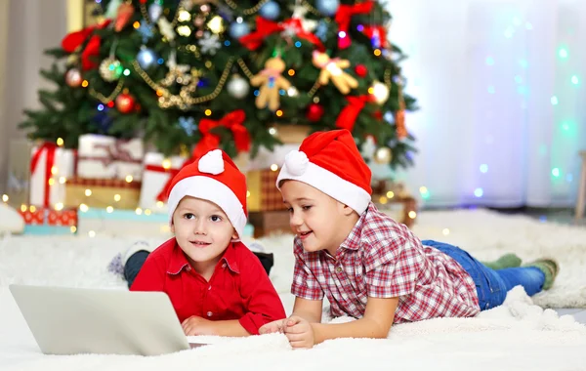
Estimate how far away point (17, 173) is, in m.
3.98
